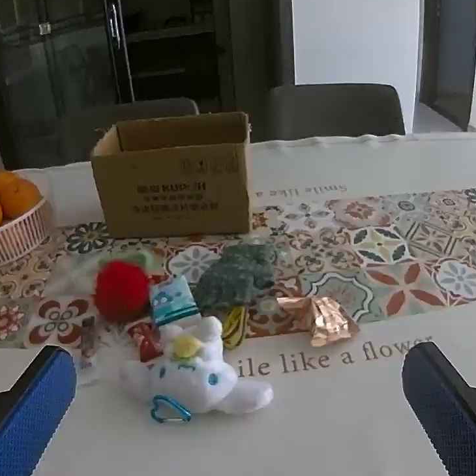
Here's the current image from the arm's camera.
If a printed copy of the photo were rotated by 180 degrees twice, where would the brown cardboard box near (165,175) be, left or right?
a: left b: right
a: left
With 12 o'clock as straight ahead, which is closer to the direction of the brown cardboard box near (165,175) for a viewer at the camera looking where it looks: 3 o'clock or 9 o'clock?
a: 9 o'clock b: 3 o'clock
a: 9 o'clock
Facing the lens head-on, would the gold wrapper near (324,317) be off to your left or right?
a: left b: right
a: left
